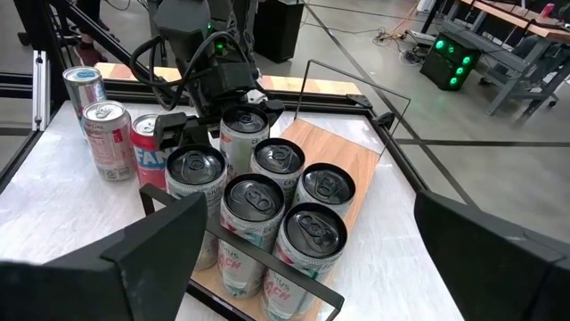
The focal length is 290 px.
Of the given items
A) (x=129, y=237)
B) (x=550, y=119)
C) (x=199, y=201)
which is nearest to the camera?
(x=129, y=237)

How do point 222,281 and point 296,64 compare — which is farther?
point 296,64

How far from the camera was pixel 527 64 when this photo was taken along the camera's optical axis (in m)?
2.64

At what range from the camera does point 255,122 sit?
32.3cm

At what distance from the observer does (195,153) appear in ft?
0.92

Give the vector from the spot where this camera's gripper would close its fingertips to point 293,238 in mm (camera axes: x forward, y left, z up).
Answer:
(123, 3, -45)

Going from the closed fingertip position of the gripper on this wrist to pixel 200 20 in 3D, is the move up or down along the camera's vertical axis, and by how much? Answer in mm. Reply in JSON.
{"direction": "up", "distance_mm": 174}

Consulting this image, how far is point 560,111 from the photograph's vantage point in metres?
3.38

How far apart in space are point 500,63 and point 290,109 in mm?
3179

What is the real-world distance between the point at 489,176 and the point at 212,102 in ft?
8.00

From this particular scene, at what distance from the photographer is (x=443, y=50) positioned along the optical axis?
3250mm

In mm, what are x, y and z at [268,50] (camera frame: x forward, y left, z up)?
(2918, 162, 1101)

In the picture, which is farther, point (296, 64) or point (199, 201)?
point (296, 64)

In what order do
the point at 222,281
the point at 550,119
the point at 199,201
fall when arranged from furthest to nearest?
the point at 550,119 → the point at 222,281 → the point at 199,201

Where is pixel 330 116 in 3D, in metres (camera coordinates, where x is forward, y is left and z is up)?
(0.764, -0.123, 0.113)

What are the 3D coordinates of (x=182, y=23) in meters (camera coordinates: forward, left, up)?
(0.316, 0.113, 0.149)

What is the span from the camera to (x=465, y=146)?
2421mm

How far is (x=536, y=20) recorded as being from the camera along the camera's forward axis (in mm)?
2475

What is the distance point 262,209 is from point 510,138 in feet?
10.57

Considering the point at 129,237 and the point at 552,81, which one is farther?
the point at 552,81

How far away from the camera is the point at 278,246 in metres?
0.24

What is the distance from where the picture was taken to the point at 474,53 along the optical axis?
2.98 metres

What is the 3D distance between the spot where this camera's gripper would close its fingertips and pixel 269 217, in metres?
0.14

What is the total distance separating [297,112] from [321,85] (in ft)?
0.53

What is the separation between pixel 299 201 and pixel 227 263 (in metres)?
0.09

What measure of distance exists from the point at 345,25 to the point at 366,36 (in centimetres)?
36.4

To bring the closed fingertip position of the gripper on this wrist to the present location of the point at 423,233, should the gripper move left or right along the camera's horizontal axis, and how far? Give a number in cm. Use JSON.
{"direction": "right", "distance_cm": 3.8}
